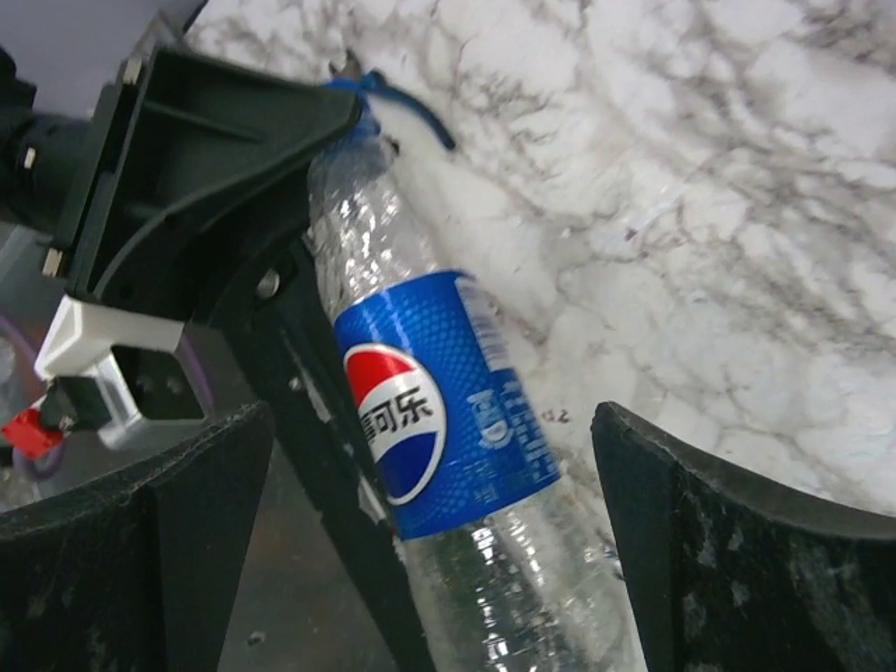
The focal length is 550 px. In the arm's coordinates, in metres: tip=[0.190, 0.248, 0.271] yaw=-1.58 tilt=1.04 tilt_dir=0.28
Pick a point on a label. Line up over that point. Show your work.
Label: at (452, 433)
Going straight down, the gripper lands at: (471, 409)
Error right in the picture ≈ -0.005 m
Error up in the picture ≈ -0.007 m
Picture right, in the arm's axes = (cos(yaw), sin(yaw)) = (cos(-1.58), sin(-1.58)) = (-0.009, -1.000)
Picture up, in the arm's axes = (-sin(yaw), cos(yaw)) = (1.000, -0.009)
Move = error right · picture right + error up · picture up = -0.005 · (-0.009, -1.000) + (-0.007) · (1.000, -0.009) = (-0.007, 0.005) m
New position = tip + move = (0.190, 0.248) + (-0.007, 0.005) = (0.183, 0.253) m
Length of the move = √((-0.007)² + 0.005²) = 0.009 m
Lined up to begin with (within 0.02 m)? 0.009 < 0.02, so yes
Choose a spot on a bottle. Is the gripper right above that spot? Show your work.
Bottle: at (514, 588)
Going straight down, the gripper lands at: (471, 409)
Error right in the picture ≈ 0.011 m
Error up in the picture ≈ -0.053 m
Picture right, in the arm's axes = (cos(yaw), sin(yaw)) = (cos(-1.58), sin(-1.58)) = (-0.009, -1.000)
Picture up, in the arm's axes = (-sin(yaw), cos(yaw)) = (1.000, -0.009)
Move = error right · picture right + error up · picture up = 0.011 · (-0.009, -1.000) + (-0.053) · (1.000, -0.009) = (-0.053, -0.011) m
New position = tip + move = (0.190, 0.248) + (-0.053, -0.011) = (0.137, 0.237) m
Length of the move = √((-0.053)² + (-0.011)²) = 0.054 m
Lined up (within 0.02 m)? 0.054 ≥ 0.02, so no
